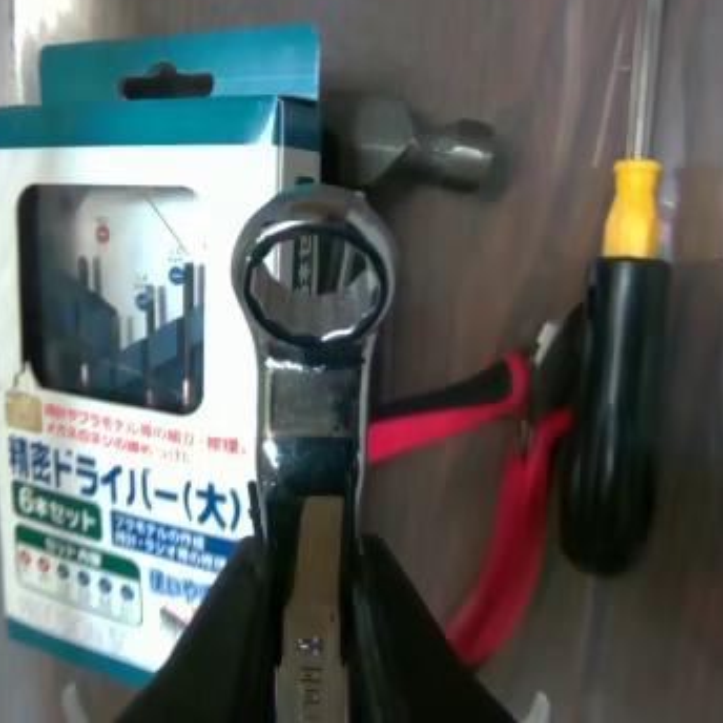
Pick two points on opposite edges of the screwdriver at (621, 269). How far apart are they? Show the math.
Physical size ≈ 1.8 cm
Edges: (592, 266), (669, 276)
Apparent size = √((669 - 592)² + (276 - 266)²) = 78 px
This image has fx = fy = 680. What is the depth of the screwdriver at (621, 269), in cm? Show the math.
Depth = focal length · physical size / apparent size = 680 · 1.8 / 78 = 15.7 cm
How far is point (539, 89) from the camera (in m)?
0.174
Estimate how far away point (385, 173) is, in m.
0.167
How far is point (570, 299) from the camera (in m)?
0.185
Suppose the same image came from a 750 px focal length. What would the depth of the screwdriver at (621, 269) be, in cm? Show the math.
Depth = focal length · physical size / apparent size = 750 · 1.8 / 78 = 17.3 cm
